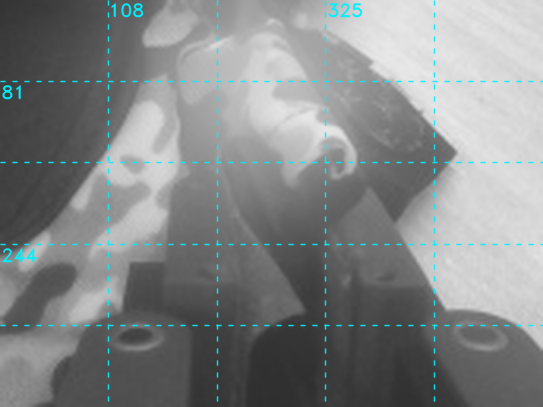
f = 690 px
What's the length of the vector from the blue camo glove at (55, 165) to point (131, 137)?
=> 0.4 inches.
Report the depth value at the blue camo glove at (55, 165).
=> 3.5 inches.
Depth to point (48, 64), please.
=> 3.7 inches.
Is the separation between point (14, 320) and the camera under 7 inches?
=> Yep.
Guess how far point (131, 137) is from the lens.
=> 3.7 inches.
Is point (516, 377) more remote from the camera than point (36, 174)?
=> Nope.
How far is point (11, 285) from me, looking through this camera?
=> 3.4 inches.
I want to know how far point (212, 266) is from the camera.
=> 2.8 inches.
